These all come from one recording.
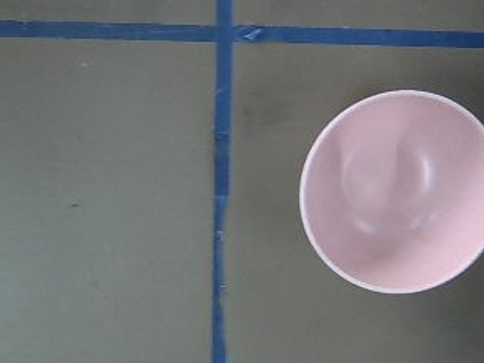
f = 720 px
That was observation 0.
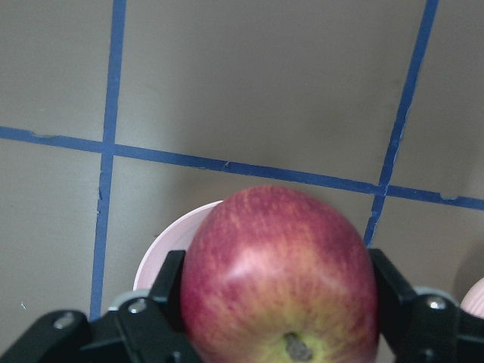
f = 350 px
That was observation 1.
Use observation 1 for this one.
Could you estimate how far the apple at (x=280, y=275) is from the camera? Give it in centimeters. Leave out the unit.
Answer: 11.2
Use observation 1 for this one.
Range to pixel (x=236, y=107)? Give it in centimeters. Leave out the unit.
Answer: 29.2
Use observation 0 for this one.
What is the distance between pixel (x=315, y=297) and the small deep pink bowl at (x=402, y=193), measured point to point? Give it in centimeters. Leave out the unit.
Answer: 8.9
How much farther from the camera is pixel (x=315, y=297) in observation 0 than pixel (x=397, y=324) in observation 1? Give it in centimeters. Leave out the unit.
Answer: 36.0
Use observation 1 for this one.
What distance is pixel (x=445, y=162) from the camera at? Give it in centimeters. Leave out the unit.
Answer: 30.9
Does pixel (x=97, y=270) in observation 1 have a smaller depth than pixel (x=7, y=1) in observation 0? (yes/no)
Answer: Yes
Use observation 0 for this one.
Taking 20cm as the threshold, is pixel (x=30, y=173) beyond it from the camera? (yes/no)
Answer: Yes
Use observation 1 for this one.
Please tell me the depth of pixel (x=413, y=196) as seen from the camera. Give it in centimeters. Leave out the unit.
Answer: 31.5
